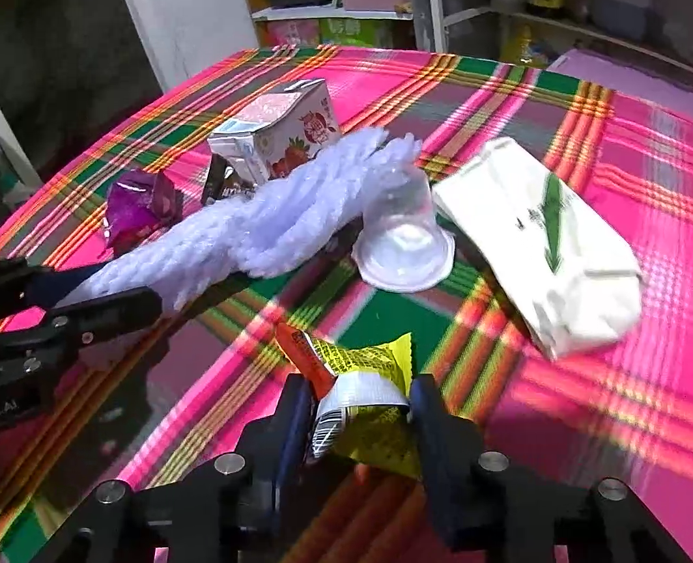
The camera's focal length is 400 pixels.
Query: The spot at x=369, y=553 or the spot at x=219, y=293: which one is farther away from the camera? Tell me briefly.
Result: It's the spot at x=219, y=293.
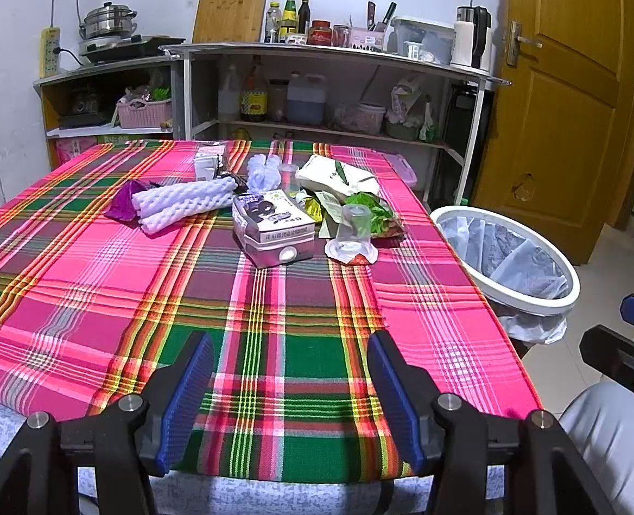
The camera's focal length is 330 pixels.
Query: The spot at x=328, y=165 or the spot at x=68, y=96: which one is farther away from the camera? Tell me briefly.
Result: It's the spot at x=68, y=96.
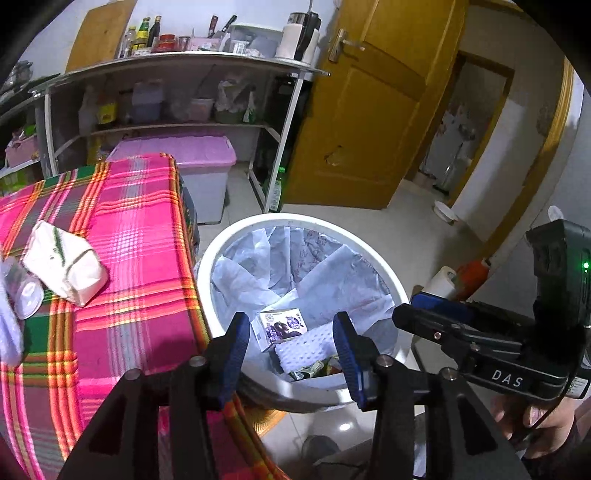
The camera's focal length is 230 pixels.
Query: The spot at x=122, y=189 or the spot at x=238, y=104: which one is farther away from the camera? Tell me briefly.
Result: It's the spot at x=238, y=104.
